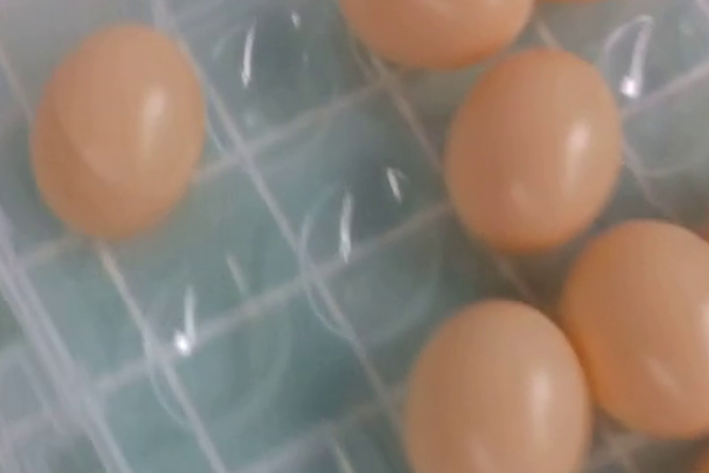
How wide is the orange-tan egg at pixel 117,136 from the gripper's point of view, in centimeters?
4.2 cm
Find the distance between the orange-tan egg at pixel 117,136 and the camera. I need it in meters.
0.264 m
